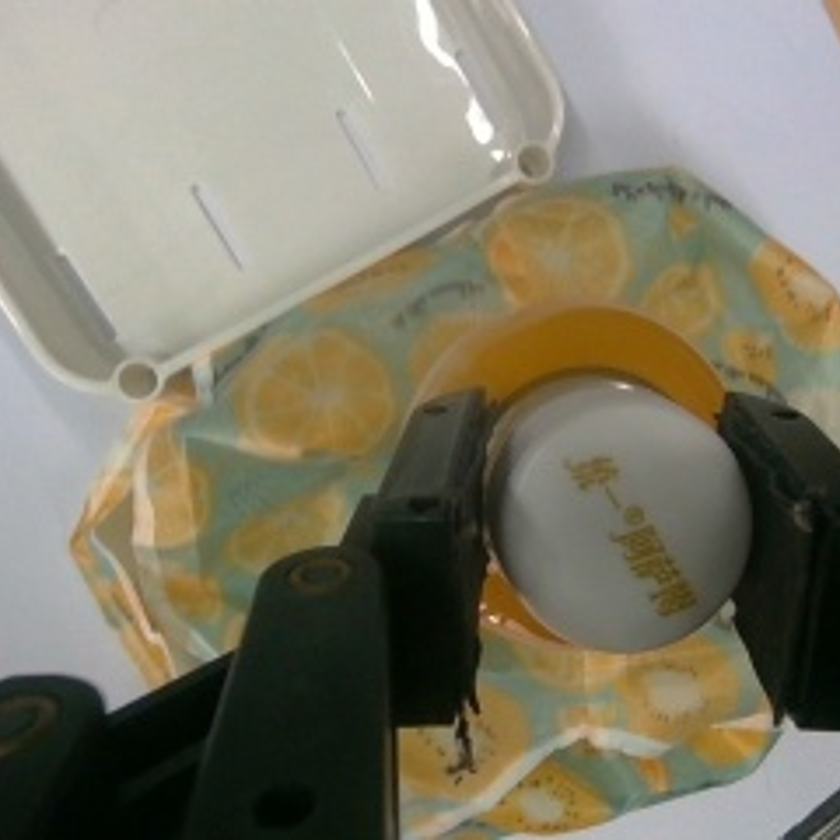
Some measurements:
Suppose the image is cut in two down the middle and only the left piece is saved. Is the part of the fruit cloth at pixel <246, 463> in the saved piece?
yes
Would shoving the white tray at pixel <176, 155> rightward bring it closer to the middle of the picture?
yes
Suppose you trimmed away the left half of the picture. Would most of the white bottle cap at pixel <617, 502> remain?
yes
